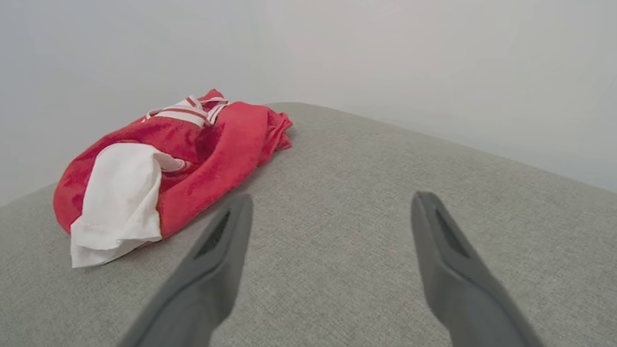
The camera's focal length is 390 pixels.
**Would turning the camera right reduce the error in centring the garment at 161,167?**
no

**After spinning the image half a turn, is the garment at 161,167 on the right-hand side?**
yes

